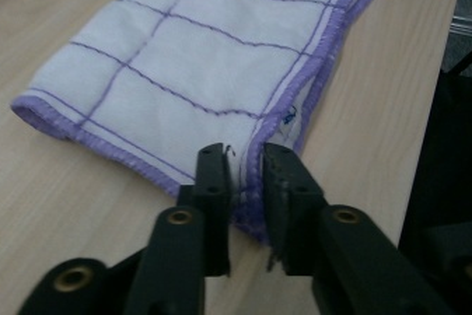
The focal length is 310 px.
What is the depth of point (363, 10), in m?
0.18
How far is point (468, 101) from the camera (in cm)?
24.8
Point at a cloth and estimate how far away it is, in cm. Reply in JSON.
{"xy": [193, 67], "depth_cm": 15.3}
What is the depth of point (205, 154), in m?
0.10
